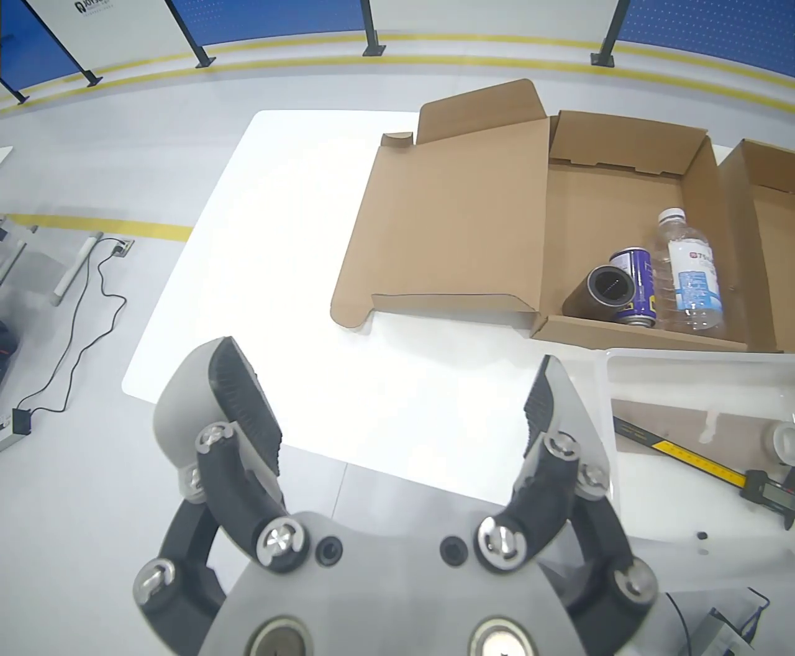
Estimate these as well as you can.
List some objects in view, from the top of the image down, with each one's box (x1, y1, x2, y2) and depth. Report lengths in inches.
open cardboard box: [331, 80, 745, 350], 15.2 in
clear plastic bottle: [652, 208, 722, 332], 11.9 in
blue metal can: [609, 247, 656, 327], 13.4 in
dark cylindrical container: [562, 265, 635, 321], 12.8 in

